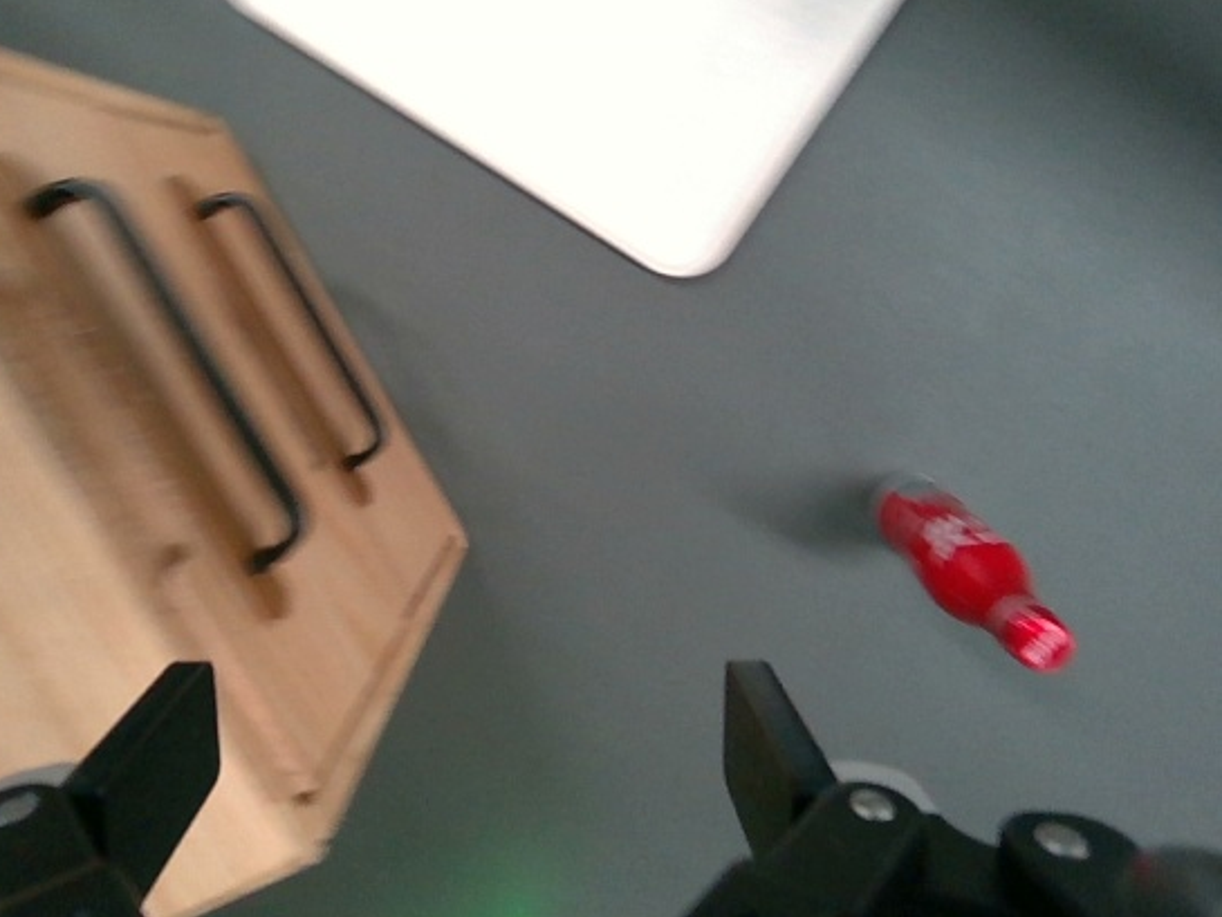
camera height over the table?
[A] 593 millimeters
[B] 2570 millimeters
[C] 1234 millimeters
[A] 593 millimeters
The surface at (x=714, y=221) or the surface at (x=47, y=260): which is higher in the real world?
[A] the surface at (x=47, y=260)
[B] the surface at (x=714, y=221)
[A] the surface at (x=47, y=260)
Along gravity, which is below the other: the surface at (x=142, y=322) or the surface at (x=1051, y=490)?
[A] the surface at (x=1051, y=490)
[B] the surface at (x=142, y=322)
[A] the surface at (x=1051, y=490)
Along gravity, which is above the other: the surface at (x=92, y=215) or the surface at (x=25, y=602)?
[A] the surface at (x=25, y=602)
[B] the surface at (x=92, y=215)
[A] the surface at (x=25, y=602)
